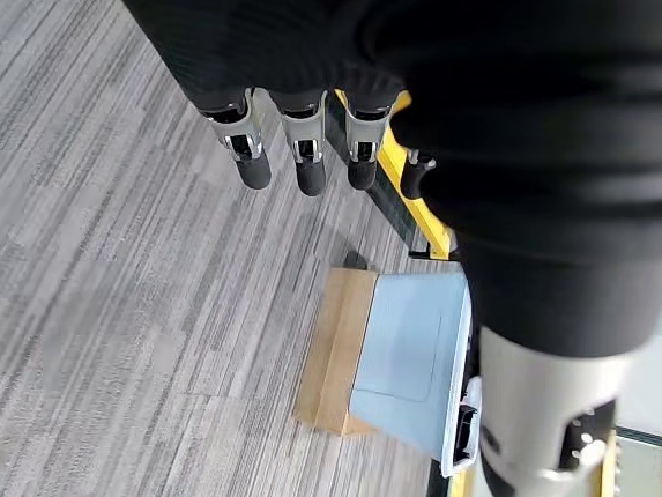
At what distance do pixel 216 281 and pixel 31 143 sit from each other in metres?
0.358

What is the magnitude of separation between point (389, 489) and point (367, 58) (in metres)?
1.716

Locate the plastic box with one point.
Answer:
(418, 357)

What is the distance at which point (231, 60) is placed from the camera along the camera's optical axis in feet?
0.264

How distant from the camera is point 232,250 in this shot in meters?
0.755

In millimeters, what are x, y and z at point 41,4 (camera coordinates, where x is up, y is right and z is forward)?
(327, -389, 491)

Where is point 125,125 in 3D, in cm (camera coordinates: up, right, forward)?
(19.4, -32.4, 57.9)

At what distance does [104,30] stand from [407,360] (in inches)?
33.09

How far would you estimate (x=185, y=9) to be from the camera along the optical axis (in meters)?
0.068

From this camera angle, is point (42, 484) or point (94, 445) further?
point (94, 445)

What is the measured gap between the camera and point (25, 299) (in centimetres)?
48.1

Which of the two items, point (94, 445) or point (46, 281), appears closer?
point (46, 281)

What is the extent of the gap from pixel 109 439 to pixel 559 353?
0.705m

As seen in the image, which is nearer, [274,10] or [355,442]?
[274,10]

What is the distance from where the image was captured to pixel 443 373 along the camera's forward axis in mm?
798

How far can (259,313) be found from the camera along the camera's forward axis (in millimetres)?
823

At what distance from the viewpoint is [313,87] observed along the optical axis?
0.091 m

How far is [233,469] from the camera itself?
777mm
